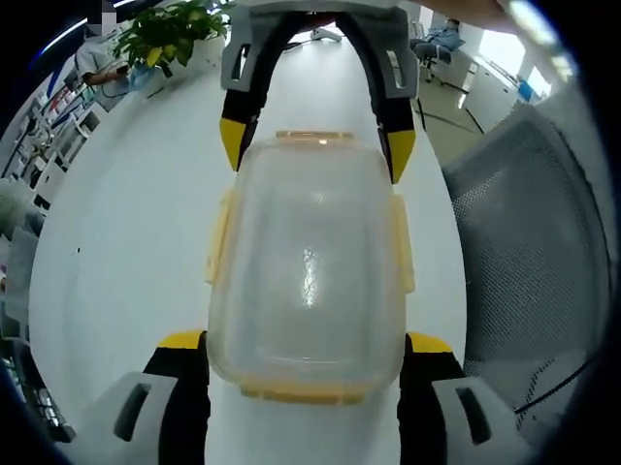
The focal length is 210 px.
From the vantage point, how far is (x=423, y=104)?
1.67 m

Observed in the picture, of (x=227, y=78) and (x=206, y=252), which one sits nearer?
(x=227, y=78)

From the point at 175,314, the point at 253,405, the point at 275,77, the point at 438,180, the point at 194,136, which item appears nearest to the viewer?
the point at 253,405

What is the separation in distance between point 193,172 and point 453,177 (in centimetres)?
35.2

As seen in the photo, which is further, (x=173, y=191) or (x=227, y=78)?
(x=173, y=191)

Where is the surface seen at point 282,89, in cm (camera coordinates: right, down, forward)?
(-4.8, -28.2, 30.6)

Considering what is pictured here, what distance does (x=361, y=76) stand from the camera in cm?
33.7

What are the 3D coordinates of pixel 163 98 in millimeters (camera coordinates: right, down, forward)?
(-415, -406, 366)

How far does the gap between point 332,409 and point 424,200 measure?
0.23 m

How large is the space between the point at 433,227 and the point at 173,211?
0.30 metres

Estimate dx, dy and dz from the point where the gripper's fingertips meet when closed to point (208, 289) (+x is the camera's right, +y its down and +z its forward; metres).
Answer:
(-0.092, -0.004, 0.048)

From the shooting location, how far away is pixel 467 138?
148.9 centimetres

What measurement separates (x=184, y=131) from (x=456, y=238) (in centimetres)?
43.4

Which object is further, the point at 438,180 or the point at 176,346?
the point at 438,180

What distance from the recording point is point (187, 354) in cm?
7.1

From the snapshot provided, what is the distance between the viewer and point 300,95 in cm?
29.3

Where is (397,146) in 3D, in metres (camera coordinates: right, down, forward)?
(0.060, -0.064, 0.120)

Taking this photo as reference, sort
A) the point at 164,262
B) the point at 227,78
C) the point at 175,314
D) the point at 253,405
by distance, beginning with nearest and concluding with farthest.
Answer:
the point at 227,78 < the point at 253,405 < the point at 175,314 < the point at 164,262

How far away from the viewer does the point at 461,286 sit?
0.17 m

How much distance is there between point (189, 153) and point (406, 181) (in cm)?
29.7

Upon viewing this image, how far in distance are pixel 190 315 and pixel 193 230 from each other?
0.09 m

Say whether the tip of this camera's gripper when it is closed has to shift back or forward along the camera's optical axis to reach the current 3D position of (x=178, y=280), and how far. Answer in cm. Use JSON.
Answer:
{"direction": "forward", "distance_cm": 5.2}

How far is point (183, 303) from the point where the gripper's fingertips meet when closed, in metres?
0.13

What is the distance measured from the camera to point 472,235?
197 millimetres

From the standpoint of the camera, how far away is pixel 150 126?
30.3cm

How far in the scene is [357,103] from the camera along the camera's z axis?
0.28 meters

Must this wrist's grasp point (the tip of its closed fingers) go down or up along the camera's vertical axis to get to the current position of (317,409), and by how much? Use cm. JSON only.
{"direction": "down", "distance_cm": 9.4}
